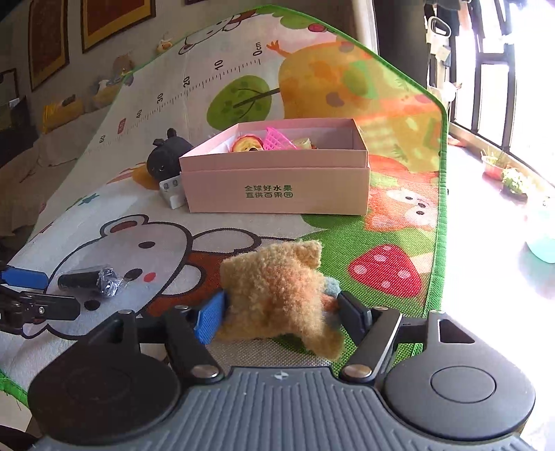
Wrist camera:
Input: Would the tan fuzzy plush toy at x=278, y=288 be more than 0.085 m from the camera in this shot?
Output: Yes
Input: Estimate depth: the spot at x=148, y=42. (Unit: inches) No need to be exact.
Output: 42 in
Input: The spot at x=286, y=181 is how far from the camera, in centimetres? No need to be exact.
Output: 24 cm
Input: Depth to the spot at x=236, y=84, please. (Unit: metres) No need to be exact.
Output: 0.51 m
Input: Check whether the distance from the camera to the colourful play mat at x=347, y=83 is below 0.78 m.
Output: Yes
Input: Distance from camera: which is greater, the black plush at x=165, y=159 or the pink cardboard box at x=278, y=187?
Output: The black plush
